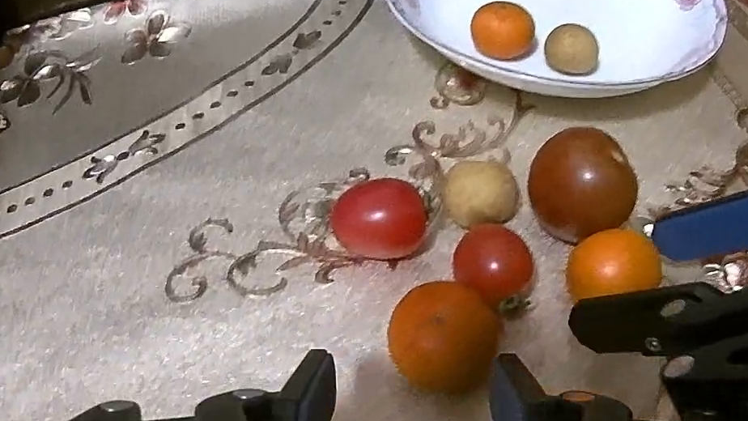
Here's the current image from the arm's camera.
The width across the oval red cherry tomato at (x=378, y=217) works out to 4 centimetres.
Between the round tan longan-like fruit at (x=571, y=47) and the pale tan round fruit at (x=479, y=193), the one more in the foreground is the pale tan round fruit.
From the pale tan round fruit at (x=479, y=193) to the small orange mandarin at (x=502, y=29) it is 10 centimetres.
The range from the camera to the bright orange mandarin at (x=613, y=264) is 19 centimetres.
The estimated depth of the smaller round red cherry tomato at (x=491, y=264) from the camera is 20 centimetres.
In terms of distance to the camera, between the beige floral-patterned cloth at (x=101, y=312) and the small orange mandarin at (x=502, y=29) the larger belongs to the small orange mandarin.
